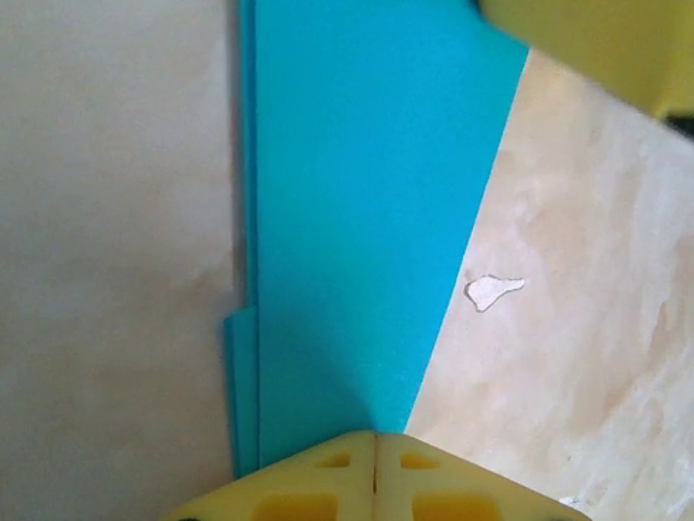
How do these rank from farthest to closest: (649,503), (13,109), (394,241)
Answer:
(649,503) > (394,241) > (13,109)

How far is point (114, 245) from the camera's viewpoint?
6.5 cm

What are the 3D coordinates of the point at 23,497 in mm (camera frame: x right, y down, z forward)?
(-37, 27, 65)

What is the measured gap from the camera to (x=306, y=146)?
0.075 meters

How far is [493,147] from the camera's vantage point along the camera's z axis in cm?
9.6

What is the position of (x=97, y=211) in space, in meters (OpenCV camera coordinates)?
(-0.028, -0.005, 0.063)

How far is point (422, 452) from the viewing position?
0.272ft

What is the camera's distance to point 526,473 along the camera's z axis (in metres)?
0.125

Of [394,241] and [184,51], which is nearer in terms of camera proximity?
[184,51]

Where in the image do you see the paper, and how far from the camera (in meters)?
(364,170), 0.081 meters

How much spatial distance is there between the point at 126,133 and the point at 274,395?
41 mm

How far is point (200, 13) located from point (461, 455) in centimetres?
9.0

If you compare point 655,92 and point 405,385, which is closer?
point 655,92

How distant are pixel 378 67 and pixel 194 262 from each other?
37 mm

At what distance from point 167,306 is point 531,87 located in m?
0.073

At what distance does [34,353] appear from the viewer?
0.204ft

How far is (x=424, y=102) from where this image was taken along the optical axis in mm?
85

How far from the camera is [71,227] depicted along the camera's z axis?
6.2 cm
